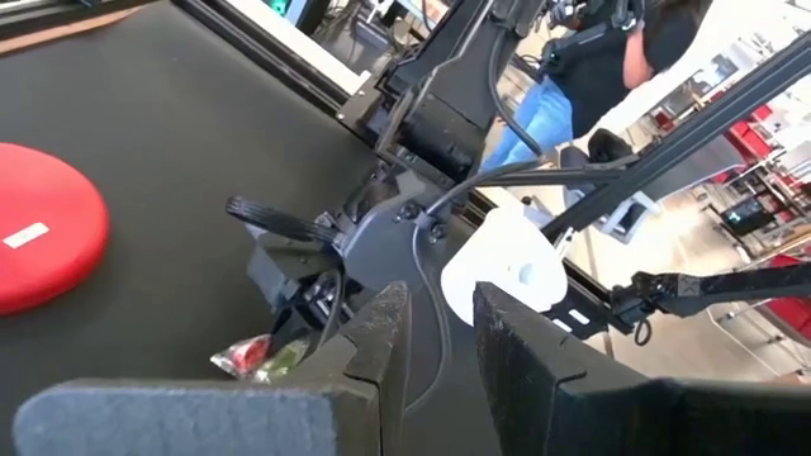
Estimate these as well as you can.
What is the separation between the fingertips and the small white tag at (32, 232)? No need to be exact. Tell me briefly.
Estimated at 36 cm.
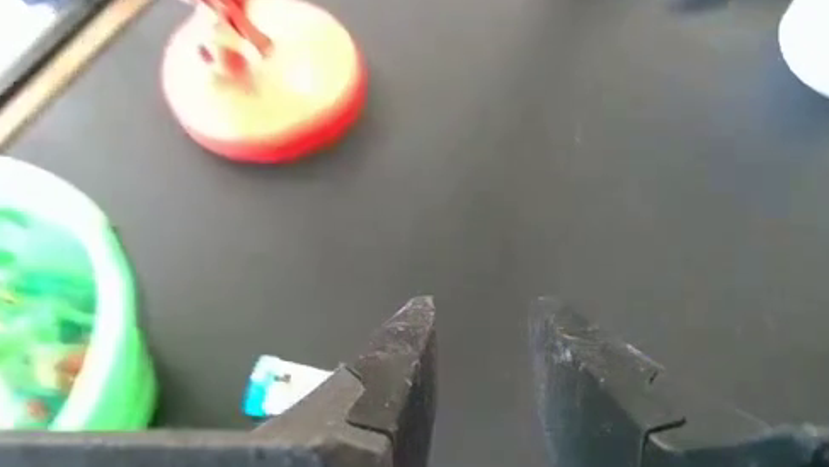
What is the separation between the fingertips and the round green bowl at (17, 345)? No need to be exact. Tell me briefly.
Estimated at 27 cm.
